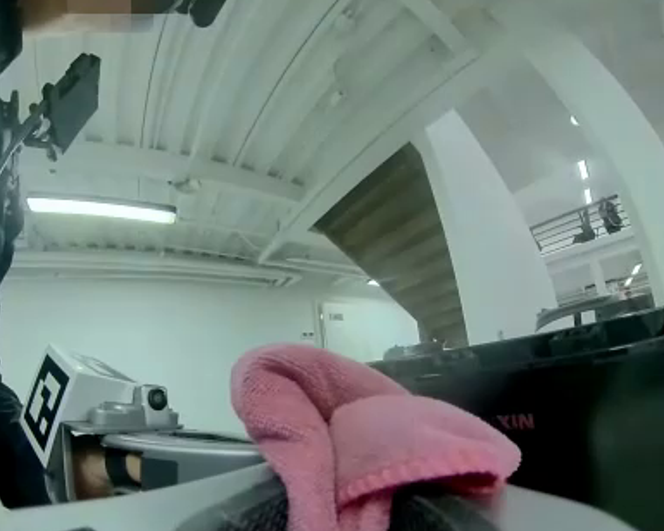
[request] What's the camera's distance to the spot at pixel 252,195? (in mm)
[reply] 2247
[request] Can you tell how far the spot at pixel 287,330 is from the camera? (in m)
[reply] 3.622
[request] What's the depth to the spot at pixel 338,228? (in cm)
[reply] 278.1
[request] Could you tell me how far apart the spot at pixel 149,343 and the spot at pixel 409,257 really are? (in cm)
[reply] 305.7
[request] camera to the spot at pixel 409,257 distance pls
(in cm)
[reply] 272.4
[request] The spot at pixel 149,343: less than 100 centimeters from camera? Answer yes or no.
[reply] No.
